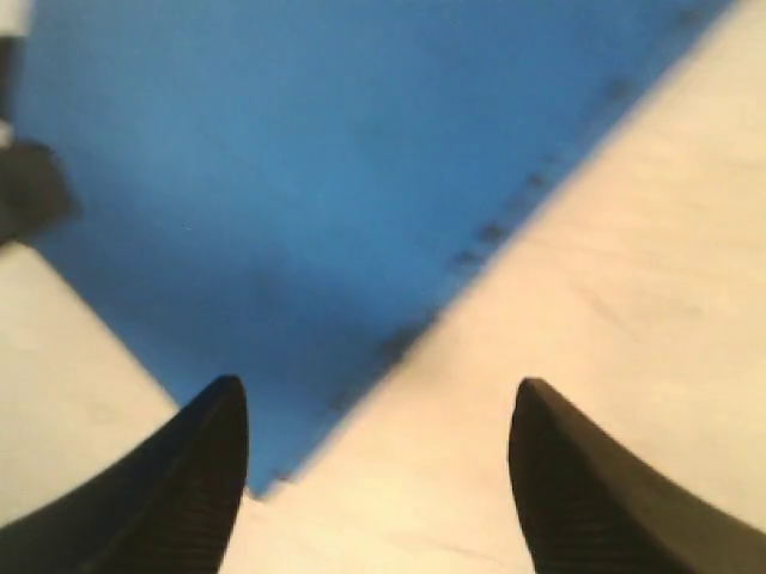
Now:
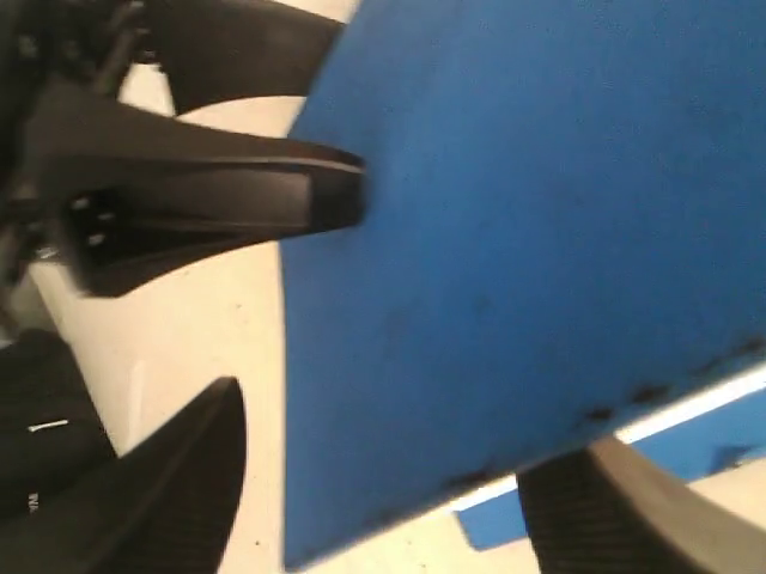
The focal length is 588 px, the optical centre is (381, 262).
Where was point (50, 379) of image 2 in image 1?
out of view
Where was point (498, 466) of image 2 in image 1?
moved
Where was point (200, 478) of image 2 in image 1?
on the gripper
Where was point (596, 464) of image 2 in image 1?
on the gripper
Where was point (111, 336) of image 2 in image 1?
out of view
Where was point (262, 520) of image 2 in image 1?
hidden
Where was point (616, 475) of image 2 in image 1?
on the gripper
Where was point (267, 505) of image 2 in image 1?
hidden
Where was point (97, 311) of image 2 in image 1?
out of view
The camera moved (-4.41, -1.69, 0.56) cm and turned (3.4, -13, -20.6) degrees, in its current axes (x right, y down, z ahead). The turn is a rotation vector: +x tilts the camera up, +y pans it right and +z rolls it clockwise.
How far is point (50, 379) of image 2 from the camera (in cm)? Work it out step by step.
In image 1: out of view, so can't triangulate
Depth by eye ≈ 51.3 cm
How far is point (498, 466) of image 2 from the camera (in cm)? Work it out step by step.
In image 1: it moved, so can't triangulate
Depth by eye ≈ 9.0 cm
